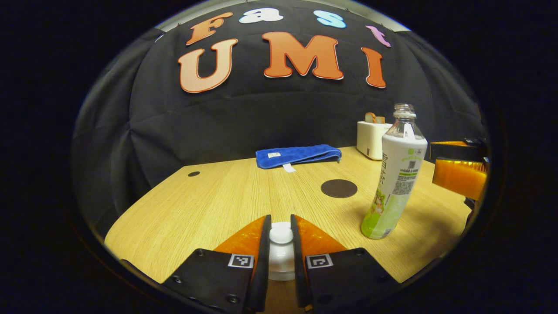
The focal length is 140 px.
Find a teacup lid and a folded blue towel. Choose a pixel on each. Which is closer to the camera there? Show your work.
Teacup lid: pixel (281, 236), depth ≈ 10.7 cm
Folded blue towel: pixel (298, 155), depth ≈ 56.9 cm
Compare the depths: 10.7 < 56.9
Closer to the camera: teacup lid
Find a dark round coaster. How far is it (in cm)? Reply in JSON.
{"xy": [338, 188], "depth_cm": 33.2}
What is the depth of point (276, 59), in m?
0.448
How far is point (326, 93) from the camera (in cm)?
52.5
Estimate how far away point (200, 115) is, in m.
0.517
